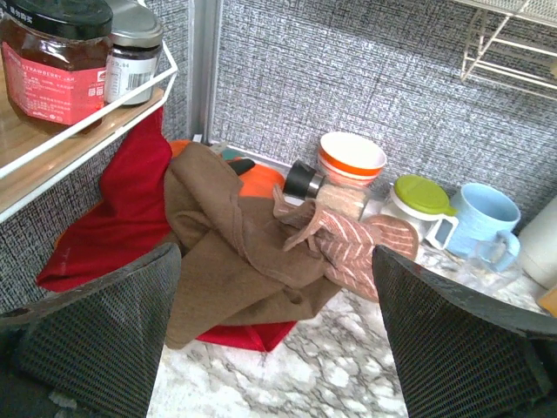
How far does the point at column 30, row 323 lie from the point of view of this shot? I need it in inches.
2.6 inches.
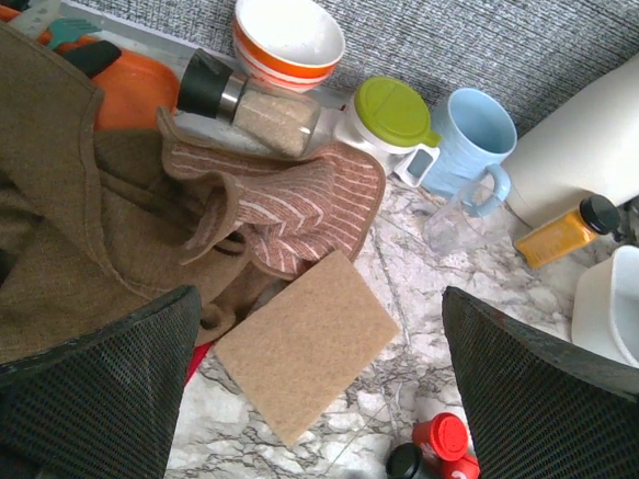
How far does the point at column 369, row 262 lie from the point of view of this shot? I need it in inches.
17.2 inches.
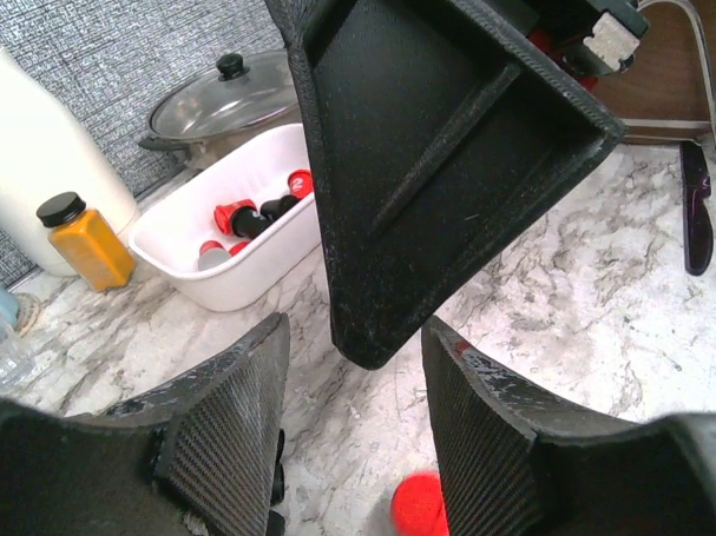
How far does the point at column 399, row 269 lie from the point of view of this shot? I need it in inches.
4.4 inches.
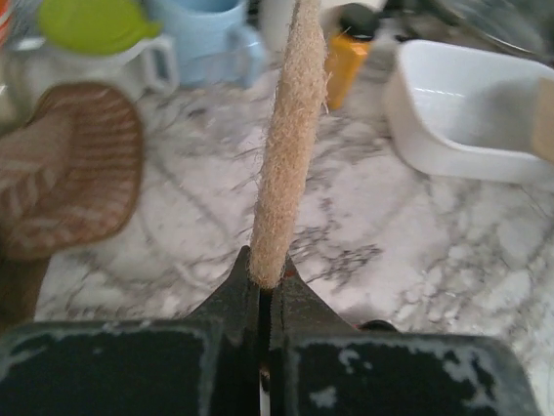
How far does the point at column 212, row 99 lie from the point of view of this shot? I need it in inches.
16.2 inches.
